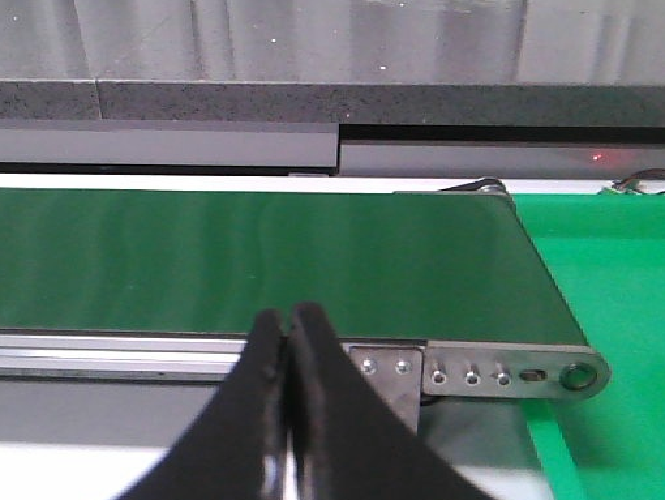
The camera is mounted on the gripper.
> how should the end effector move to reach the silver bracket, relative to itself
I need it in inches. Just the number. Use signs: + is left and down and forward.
-1.9, 4.5, 6.0
